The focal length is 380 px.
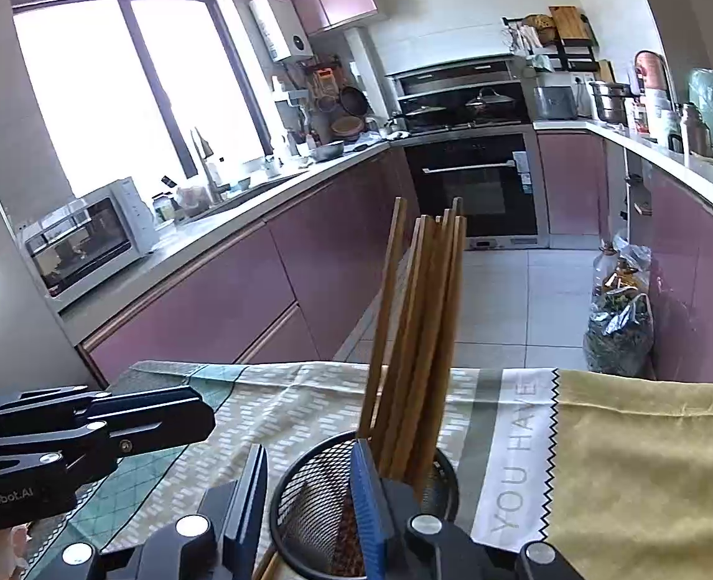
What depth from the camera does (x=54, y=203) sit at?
1.043 meters

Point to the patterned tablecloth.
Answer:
(646, 491)

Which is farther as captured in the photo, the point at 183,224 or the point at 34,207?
the point at 183,224

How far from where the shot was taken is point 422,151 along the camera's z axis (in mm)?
2231

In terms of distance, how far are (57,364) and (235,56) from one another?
230.4 cm

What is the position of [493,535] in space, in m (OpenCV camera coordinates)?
(0.095, 0.152, 0.199)

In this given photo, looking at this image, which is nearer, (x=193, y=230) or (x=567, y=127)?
(x=193, y=230)

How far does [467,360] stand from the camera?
4.921ft

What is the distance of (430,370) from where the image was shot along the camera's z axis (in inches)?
6.55

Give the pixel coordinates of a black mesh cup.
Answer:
[434,491]

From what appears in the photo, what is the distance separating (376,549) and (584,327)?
1.721m

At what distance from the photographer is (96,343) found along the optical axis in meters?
0.671

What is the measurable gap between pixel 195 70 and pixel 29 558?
2.341m

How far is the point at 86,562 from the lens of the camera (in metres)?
0.045

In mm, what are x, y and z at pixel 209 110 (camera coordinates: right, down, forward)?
(-795, -1078, 1933)

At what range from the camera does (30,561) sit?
212 mm

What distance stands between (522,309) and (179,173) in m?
1.771

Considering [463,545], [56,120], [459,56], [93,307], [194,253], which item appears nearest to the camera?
[463,545]

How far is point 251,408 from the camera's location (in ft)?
1.254
